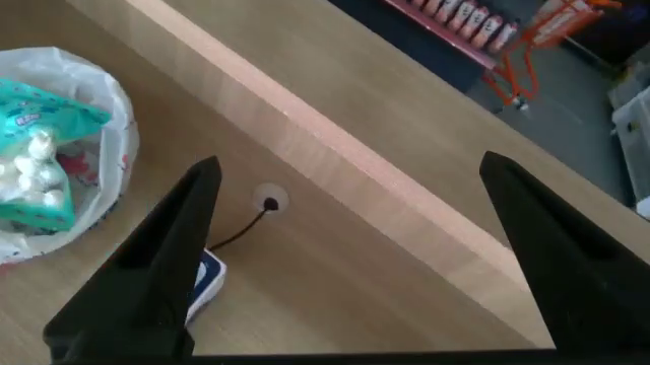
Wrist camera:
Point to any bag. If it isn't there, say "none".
[113, 106]
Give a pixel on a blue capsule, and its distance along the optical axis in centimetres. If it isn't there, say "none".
none
